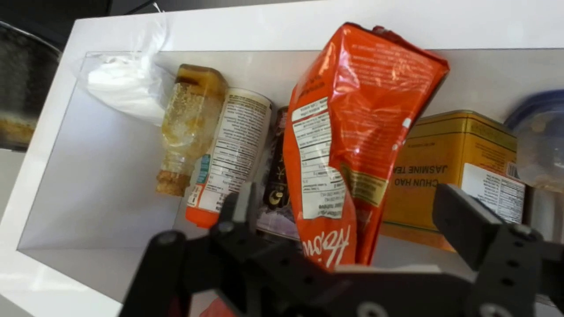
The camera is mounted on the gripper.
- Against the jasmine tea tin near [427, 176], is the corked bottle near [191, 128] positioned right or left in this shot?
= left
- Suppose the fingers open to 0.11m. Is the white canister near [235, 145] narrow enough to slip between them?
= Yes.
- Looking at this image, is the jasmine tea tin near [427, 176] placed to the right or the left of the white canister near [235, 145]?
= right
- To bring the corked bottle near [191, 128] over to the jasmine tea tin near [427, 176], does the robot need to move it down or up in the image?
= down
